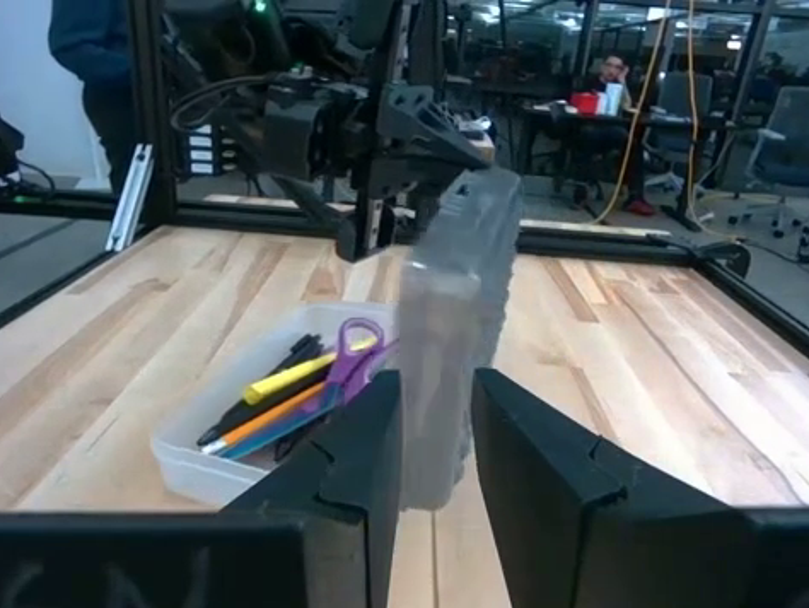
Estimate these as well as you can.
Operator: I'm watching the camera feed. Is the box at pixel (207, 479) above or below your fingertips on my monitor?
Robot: In the shot, the box at pixel (207, 479) is below the fingertips.
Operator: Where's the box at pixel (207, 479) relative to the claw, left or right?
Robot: For the box at pixel (207, 479), it's left.
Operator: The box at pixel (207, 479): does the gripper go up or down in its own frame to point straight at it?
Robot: Go down.
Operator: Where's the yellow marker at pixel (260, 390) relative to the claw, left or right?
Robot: For the yellow marker at pixel (260, 390), it's left.
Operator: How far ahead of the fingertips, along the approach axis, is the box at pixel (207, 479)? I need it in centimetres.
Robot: The box at pixel (207, 479) is 15.3 centimetres ahead.
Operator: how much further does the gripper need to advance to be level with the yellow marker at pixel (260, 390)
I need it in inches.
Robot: Around 8.8 inches to go.
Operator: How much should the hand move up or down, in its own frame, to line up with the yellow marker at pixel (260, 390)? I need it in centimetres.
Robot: Move 12.1 centimetres down.
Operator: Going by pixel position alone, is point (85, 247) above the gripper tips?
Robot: Yes.
